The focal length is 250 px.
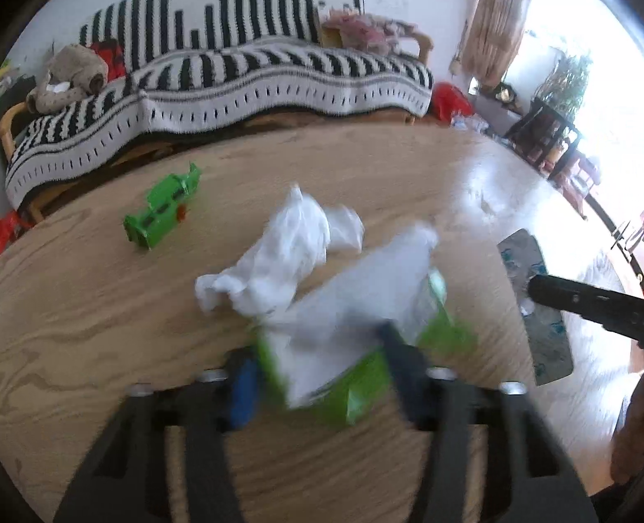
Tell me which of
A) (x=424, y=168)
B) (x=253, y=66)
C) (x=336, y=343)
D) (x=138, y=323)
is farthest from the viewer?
(x=253, y=66)

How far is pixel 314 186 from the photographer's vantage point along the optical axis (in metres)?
0.221

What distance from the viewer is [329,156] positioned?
0.840ft

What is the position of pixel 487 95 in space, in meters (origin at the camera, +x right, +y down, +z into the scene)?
(1.610, -1.627, 1.670)

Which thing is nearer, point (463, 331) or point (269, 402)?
point (269, 402)

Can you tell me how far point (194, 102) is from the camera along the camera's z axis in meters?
0.516

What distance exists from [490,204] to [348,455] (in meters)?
0.292

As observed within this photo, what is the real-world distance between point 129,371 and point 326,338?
122 millimetres

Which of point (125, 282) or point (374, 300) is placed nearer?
point (374, 300)

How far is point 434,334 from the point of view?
147mm

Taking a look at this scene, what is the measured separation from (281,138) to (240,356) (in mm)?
259

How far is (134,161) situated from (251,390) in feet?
2.539

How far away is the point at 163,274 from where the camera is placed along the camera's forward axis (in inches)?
5.97

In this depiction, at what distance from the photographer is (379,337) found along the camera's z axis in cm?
10.8

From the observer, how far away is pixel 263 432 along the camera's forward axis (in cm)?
10.5

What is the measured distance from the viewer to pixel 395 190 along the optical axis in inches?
9.18

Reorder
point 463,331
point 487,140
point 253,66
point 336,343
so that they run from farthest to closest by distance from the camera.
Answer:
point 253,66
point 487,140
point 463,331
point 336,343

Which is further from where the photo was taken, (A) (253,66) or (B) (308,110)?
(B) (308,110)

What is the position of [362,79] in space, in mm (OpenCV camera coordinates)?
(130, -597, 670)

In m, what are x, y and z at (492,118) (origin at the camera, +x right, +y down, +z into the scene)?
(1.638, -1.380, 1.738)

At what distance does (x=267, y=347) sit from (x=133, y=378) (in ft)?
0.312

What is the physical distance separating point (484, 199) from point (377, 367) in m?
0.251

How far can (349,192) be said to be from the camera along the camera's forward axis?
22.1 centimetres
